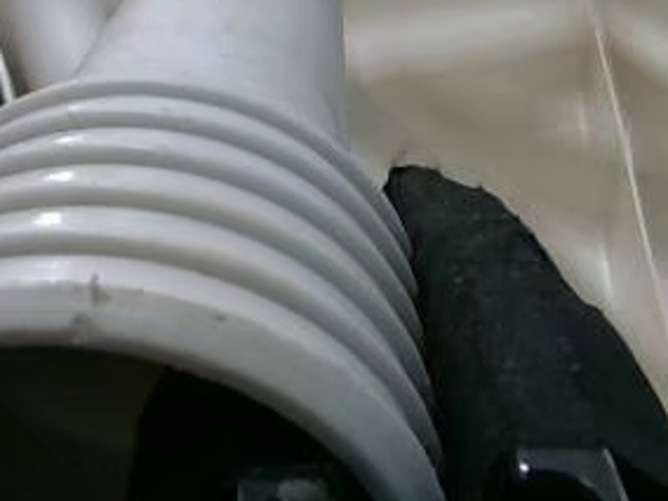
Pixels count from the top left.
What is the distance between the point at <415, 408> and the point at <389, 323>, measured point to point, in centimeters? -> 0.6 cm
Give the depth of the point at <448, 473> relative to the camera. Report lengths in centimeters. -> 6.5 cm
If I'm looking through this camera, how far away is the point at <121, 111>, in centimeters? -> 6.6 cm
Estimate depth: the point at <210, 278>. Report lengths in centimeters. -> 5.8 cm
From this vantage point, how far off is the point at <215, 314>, in centimeters? -> 5.5 cm
Quick one: depth of the point at <410, 483>, in centimeters? -> 6.1 cm
